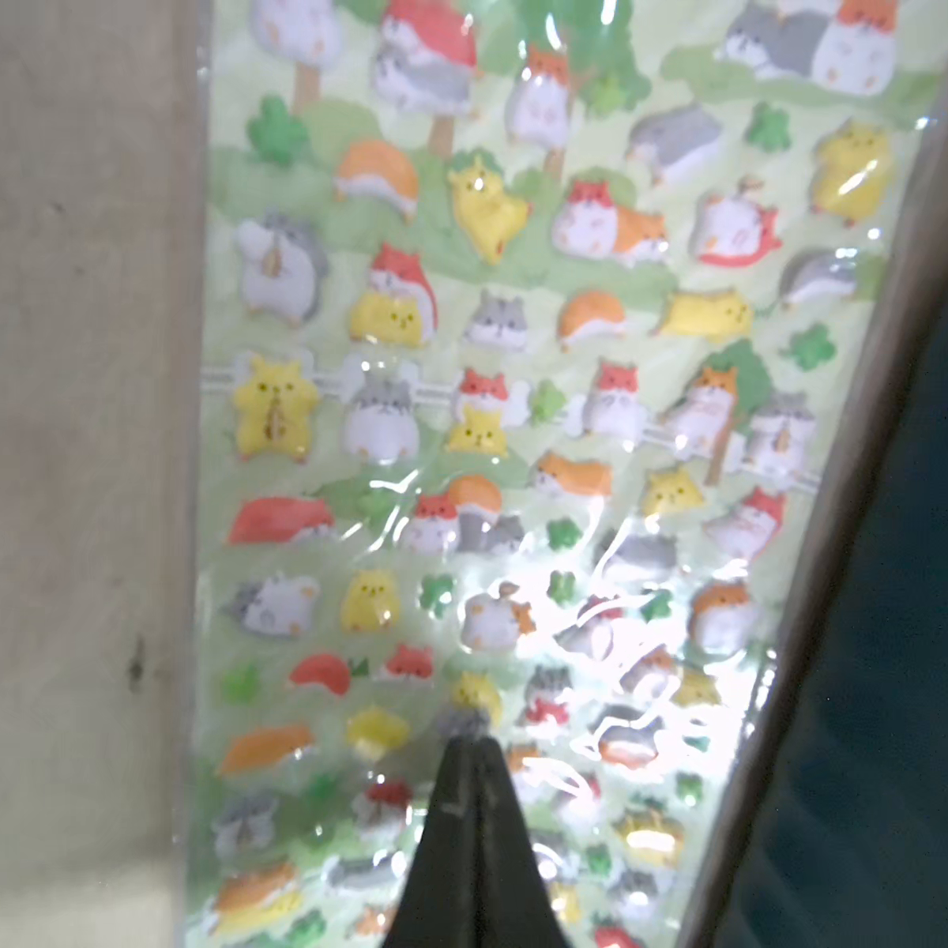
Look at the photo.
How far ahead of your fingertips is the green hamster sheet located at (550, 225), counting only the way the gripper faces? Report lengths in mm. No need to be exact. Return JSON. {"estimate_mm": 20}
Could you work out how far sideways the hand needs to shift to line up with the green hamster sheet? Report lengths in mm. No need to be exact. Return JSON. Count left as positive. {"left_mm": -11}
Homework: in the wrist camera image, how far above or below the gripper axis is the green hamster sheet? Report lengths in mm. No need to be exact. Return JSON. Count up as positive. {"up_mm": 82}
